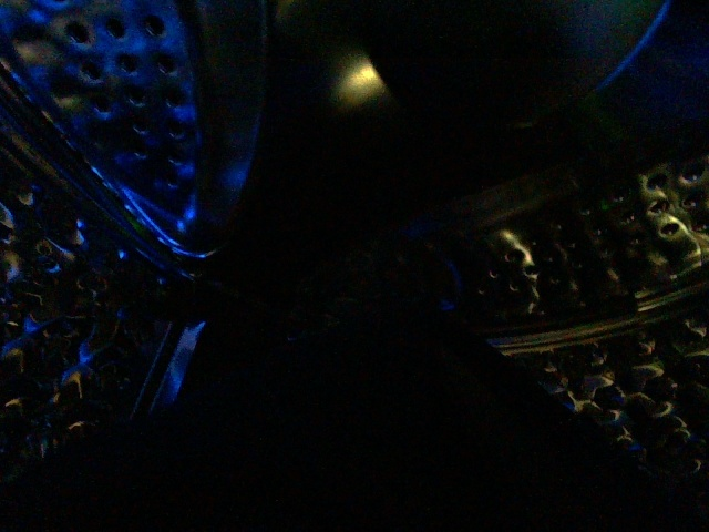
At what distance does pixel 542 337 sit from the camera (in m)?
0.31

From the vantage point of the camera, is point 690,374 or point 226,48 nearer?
point 226,48

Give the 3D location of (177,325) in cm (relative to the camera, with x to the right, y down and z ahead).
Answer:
(-11.5, 3.4, 28.7)

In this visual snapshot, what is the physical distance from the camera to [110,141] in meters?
0.25

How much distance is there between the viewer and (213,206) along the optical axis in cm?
25.6

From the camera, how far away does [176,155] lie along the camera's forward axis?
24.8 cm

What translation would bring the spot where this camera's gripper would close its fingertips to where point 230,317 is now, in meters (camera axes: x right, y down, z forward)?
(-0.092, 0.009, 0.198)

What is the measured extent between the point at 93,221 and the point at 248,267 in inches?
3.68

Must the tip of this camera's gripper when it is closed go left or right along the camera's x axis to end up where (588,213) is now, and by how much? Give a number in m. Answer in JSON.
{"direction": "right", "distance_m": 0.134}

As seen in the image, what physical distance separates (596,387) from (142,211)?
0.32 meters

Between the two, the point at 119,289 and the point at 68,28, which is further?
the point at 119,289

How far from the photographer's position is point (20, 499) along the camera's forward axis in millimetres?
49

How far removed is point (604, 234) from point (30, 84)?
0.33 meters

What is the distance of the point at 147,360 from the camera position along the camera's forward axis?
0.862 feet

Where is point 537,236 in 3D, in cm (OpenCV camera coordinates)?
(12.1, -2.4, 29.0)

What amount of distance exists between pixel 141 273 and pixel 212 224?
5.8 centimetres

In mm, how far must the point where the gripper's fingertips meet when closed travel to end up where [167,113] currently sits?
195

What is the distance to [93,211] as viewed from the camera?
255mm

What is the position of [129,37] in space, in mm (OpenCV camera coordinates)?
(-104, -108, 202)

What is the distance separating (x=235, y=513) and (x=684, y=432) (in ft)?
0.99

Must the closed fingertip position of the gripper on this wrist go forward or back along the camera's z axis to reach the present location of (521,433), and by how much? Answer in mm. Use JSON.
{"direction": "back", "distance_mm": 32}

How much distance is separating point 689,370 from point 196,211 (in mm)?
317

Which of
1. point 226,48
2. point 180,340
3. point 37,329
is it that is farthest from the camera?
point 180,340

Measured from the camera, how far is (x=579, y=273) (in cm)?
30.5

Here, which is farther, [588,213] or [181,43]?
[588,213]

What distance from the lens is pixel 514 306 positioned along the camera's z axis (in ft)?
1.06

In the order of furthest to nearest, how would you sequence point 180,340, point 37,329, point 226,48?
point 180,340
point 37,329
point 226,48
